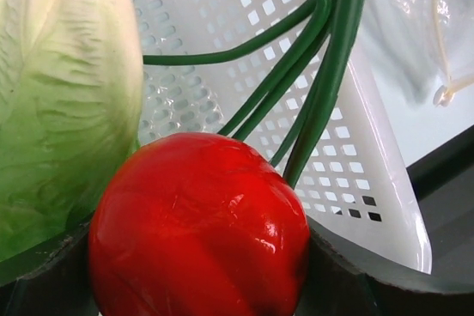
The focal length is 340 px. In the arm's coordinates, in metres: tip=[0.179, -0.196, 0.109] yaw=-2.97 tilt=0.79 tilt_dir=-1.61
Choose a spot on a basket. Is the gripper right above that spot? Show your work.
Basket: at (194, 8)
Spot straight below the gripper: (196, 209)
Gap right in the image ≈ 0.014 m
Gap up in the image ≈ 0.110 m
Image right, in the arm's axes = (cos(yaw), sin(yaw)) = (cos(-2.97), sin(-2.97)) = (-0.985, -0.171)
Image up, in the arm's axes = (-sin(yaw), cos(yaw)) = (0.171, -0.985)
Move = gap right × image right + gap up × image up = 0.014 × (-0.985, -0.171) + 0.110 × (0.171, -0.985) = (0.005, -0.111) m
Goal = tip + move = (0.179, -0.196) + (0.005, -0.111) = (0.184, -0.307) m
Distance to move = √(0.005² + (-0.111)²) = 0.111 m
Lined up (within 0.02 m)? 0.111 ≥ 0.02, so no
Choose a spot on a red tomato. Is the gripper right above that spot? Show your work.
Red tomato: at (200, 234)
Spot straight below the gripper: (196, 209)
Gap right in the image ≈ -0.010 m
Gap up in the image ≈ 0.007 m (measured in the arm's xy plane; from this camera angle, the point appears below the landing spot)
Image right, in the arm's axes = (cos(yaw), sin(yaw)) = (cos(-2.97), sin(-2.97)) = (-0.985, -0.171)
Image up, in the arm's axes = (-sin(yaw), cos(yaw)) = (0.171, -0.985)
Move = gap right × image right + gap up × image up = -0.010 × (-0.985, -0.171) + 0.007 × (0.171, -0.985) = (0.011, -0.005) m
Goal = tip + move = (0.179, -0.196) + (0.011, -0.005) = (0.190, -0.201) m
Distance to move = √(0.011² + (-0.005)²) = 0.012 m
Lined up (within 0.02 m)? 0.012 < 0.02, so yes
